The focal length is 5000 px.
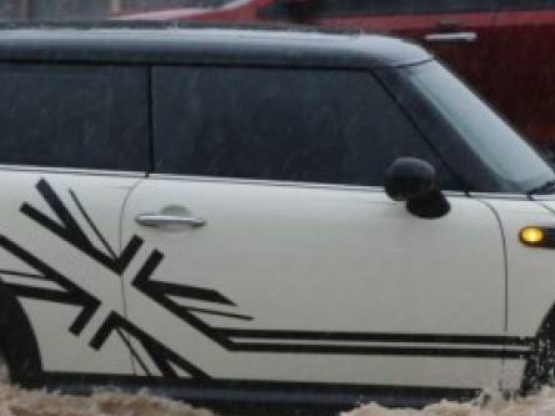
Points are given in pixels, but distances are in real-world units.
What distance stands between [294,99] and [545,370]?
1.35 m

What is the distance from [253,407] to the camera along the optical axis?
17457mm

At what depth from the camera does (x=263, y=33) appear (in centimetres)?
1821

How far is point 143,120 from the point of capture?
58.3 feet

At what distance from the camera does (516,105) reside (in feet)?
92.8

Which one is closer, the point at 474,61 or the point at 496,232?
the point at 496,232

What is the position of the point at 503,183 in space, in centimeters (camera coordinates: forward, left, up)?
(1761, -79, 9)

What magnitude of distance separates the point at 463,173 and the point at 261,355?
964 mm

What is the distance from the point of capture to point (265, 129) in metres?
17.7

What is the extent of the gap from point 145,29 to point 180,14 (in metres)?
10.2

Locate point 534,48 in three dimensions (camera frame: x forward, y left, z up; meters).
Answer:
(28.14, -1.44, 0.90)

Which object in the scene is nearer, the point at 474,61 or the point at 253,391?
the point at 253,391

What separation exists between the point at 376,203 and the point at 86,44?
1319mm

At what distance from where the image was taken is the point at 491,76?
2827 cm

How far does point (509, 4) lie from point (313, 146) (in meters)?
10.8

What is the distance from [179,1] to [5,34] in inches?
646

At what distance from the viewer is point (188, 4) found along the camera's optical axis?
3451 centimetres

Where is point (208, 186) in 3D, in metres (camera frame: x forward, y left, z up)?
(17.51, 0.24, 0.07)

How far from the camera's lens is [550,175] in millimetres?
18339

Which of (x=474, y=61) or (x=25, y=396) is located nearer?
(x=25, y=396)

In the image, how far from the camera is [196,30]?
18.2 m
